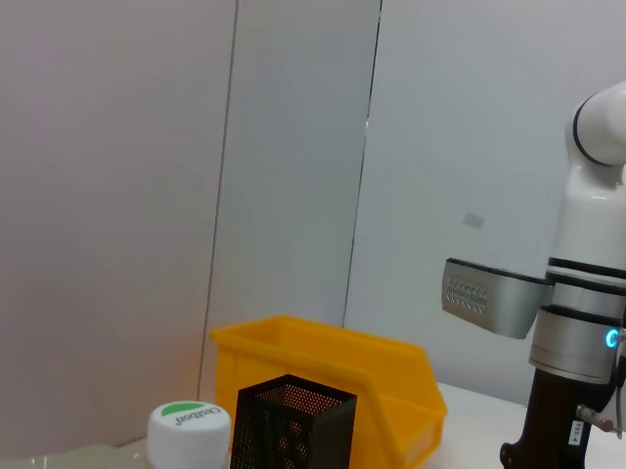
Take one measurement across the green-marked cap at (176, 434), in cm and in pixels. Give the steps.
True size ≈ 3.1 cm
Opposite edges: (147, 434), (229, 434)
Size in pixels = 229 − 147 = 82 px
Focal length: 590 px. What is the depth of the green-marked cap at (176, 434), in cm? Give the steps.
Distance from the camera = focal length × true size ÷ size in pixels = 590 × 3.1 ÷ 82 = 22.3 cm
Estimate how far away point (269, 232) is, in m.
0.789
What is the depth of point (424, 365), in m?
0.637
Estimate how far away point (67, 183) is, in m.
0.501
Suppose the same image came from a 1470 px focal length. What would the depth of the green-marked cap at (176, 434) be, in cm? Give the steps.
Distance from the camera = focal length × true size ÷ size in pixels = 1470 × 3.1 ÷ 82 = 55.6 cm
